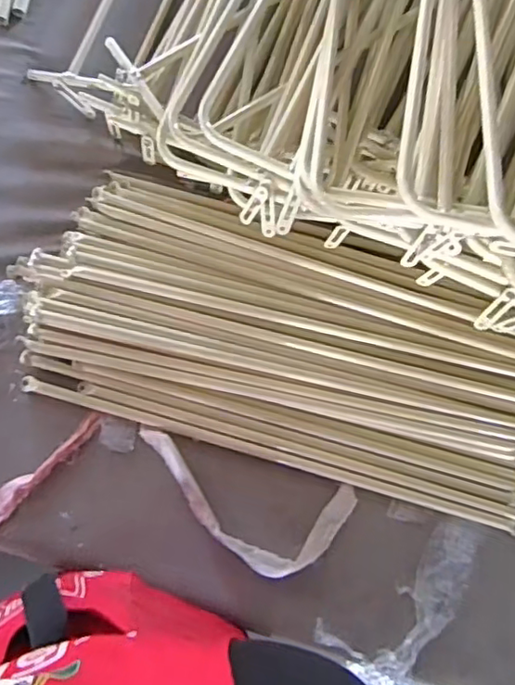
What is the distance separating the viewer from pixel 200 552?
2.308 ft

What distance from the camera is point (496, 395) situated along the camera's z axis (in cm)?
77.5

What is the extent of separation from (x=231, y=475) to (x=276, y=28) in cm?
59.6

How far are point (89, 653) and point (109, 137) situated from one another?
64.2cm

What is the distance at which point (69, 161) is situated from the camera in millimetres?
767

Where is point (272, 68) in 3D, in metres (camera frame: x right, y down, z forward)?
(0.019, -0.372, 0.768)

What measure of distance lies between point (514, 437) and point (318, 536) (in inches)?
10.76

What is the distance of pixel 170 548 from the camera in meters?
0.697

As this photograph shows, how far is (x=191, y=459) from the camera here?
72.0 centimetres

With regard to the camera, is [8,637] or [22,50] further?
[22,50]

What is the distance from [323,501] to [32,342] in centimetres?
40.4

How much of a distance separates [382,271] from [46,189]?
45.6cm

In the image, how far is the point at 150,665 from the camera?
1.128 ft

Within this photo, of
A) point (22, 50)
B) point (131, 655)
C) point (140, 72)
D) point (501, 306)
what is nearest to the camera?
point (131, 655)

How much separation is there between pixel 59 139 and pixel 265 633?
0.678 meters

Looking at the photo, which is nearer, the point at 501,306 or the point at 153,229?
the point at 501,306

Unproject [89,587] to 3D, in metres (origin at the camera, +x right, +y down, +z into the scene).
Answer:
(-0.153, 0.219, 0.533)

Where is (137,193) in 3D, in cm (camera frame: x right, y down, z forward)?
(-16.1, -20.0, 75.5)

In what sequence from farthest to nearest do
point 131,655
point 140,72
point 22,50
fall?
point 22,50, point 140,72, point 131,655

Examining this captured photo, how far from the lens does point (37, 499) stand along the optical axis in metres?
0.687

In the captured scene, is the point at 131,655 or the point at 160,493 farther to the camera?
the point at 160,493

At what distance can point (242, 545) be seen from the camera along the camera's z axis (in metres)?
0.711

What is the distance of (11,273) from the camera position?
0.727 meters
